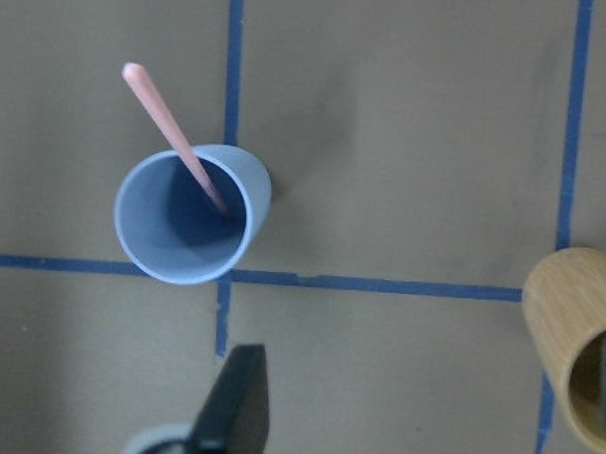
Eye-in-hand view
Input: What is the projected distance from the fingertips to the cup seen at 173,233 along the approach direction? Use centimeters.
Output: 25.0
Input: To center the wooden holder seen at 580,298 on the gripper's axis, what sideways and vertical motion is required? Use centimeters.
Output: right by 10.1; down by 6.0
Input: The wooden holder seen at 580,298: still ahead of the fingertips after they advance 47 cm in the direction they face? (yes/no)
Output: No.
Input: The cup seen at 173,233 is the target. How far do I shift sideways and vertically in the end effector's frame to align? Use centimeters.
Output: left by 15.0; down by 3.4
